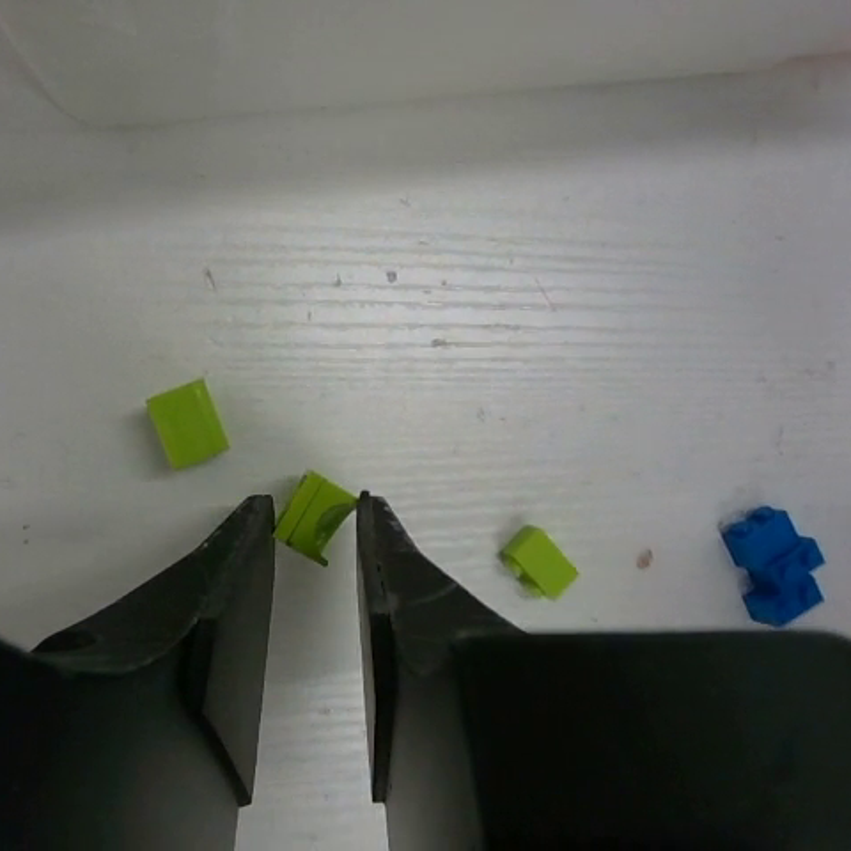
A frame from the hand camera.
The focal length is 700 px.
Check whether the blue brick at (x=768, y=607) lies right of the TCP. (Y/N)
Y.
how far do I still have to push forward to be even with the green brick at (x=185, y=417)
Around 0.013 metres.
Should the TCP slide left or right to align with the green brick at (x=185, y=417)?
Left.
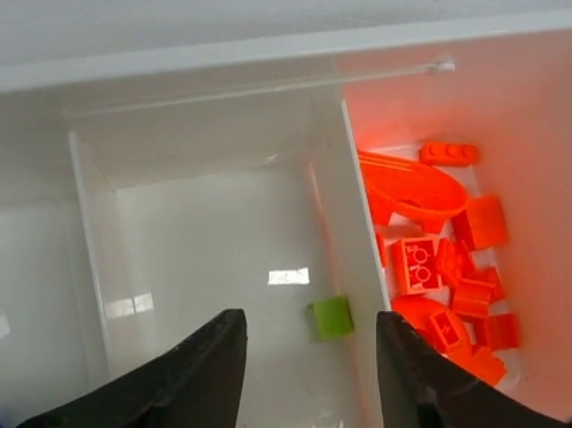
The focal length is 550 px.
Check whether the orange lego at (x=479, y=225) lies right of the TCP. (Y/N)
Y.
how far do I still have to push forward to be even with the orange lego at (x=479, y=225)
Around 0.083 metres.
